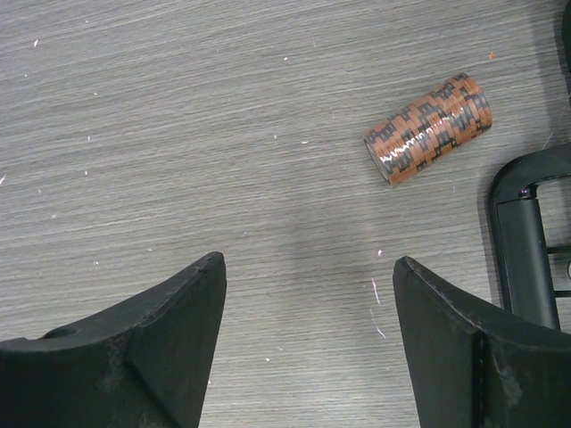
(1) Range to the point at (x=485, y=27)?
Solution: 9.7 in
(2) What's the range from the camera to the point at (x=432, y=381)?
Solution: 3.9 in
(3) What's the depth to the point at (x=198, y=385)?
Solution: 4.6 in
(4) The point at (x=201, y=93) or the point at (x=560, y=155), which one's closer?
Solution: The point at (x=560, y=155)
